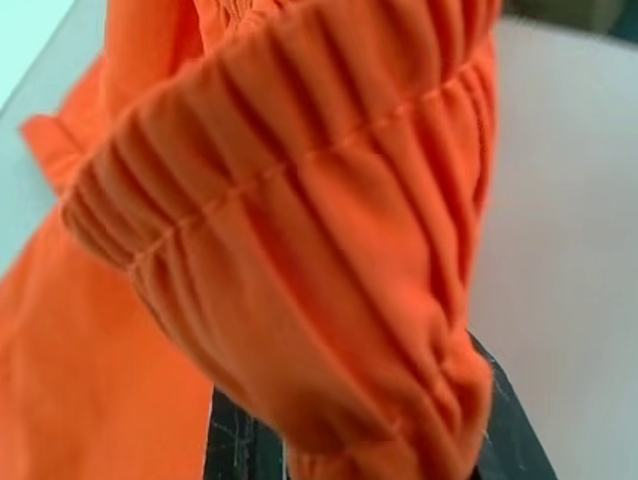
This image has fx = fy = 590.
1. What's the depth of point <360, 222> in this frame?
7.0 cm
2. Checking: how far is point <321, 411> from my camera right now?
7.0 cm
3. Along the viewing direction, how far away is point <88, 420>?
24.1 cm
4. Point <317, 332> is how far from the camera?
7.0 cm
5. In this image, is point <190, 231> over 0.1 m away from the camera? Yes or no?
no
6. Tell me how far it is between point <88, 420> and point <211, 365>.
19.4 cm
